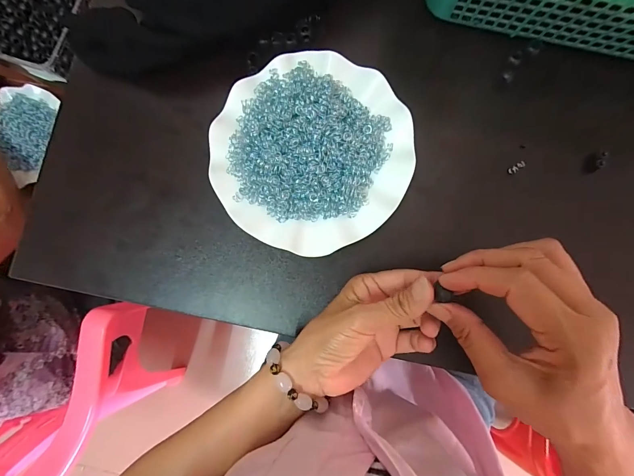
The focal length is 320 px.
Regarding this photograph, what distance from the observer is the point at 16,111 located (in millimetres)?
539

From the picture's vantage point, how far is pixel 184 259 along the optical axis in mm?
316

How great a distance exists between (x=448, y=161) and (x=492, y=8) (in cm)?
13.4

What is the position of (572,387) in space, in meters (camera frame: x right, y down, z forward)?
(0.133, 0.077, 0.164)

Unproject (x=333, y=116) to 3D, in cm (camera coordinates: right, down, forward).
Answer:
(1.5, -10.8, 28.0)

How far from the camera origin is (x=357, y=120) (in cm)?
28.8

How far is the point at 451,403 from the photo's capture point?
13.66 inches

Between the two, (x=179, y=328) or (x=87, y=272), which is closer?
(x=87, y=272)

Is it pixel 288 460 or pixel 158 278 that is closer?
pixel 288 460

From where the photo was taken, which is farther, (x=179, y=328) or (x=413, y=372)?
(x=179, y=328)

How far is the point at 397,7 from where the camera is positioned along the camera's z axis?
0.348 m

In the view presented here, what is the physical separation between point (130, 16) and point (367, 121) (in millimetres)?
243

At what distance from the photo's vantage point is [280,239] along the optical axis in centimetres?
28.7

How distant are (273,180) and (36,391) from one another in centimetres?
61.0

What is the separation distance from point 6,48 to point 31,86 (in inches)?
3.89

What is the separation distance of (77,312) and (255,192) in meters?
0.543

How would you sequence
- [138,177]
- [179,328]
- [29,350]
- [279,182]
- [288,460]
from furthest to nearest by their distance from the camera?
[179,328] > [29,350] > [138,177] > [279,182] > [288,460]

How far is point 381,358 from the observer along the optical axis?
0.875ft

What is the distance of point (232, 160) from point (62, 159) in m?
0.187

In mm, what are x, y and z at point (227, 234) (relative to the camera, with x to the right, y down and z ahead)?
(-89, -3, 313)

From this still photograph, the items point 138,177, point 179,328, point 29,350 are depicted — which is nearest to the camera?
point 138,177

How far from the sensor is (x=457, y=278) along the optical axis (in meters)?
0.202

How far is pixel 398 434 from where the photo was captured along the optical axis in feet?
0.815
